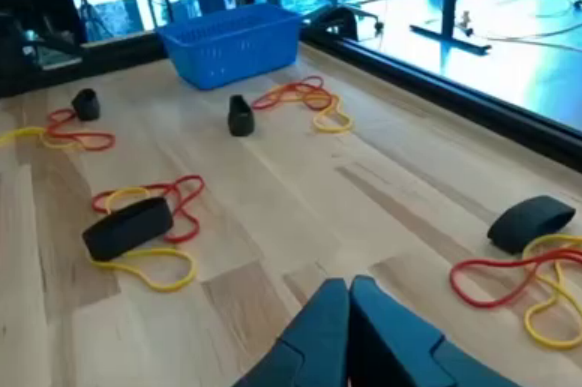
### Left or right: which way must the jaws travel to line up with the red strip at (567,254)? Format: JSON
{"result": "right"}

### The red strip at (567,254): how far in front of the fingers, along the direction the hand points? (in meters) Roughly is fine. Format: JSON
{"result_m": 0.16}

